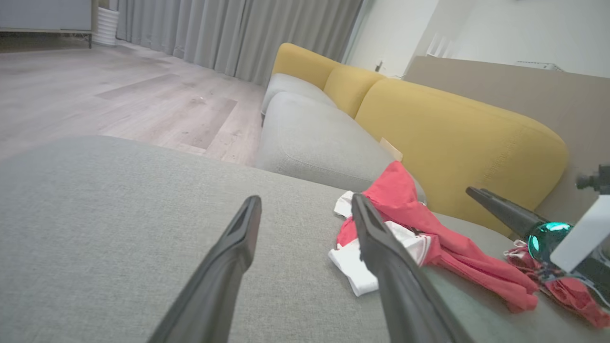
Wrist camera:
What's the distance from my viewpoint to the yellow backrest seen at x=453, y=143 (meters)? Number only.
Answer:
0.812
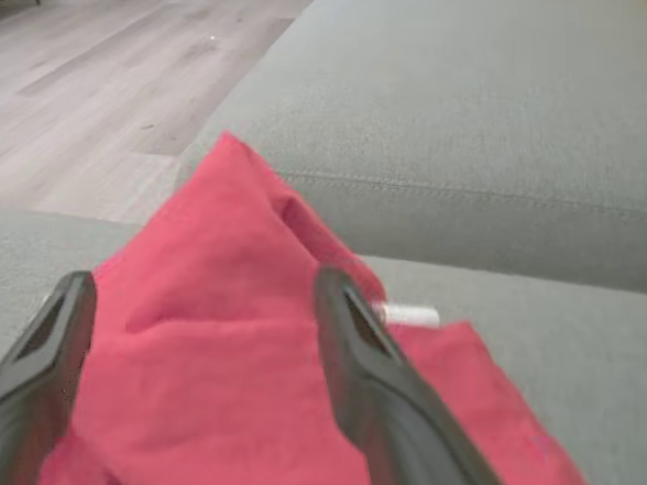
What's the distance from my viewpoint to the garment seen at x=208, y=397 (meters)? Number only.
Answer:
0.167
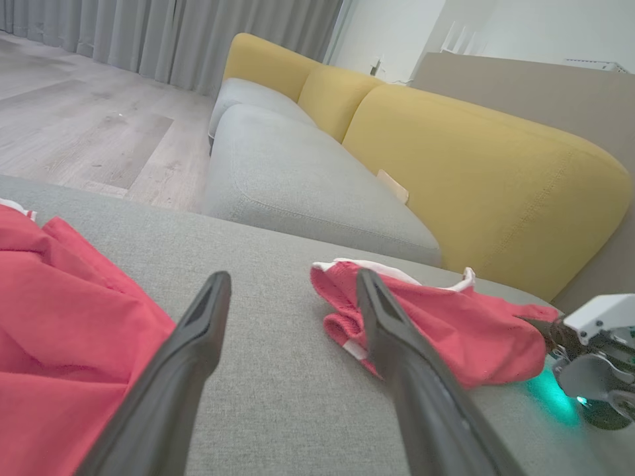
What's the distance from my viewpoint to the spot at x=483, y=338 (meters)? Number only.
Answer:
0.322
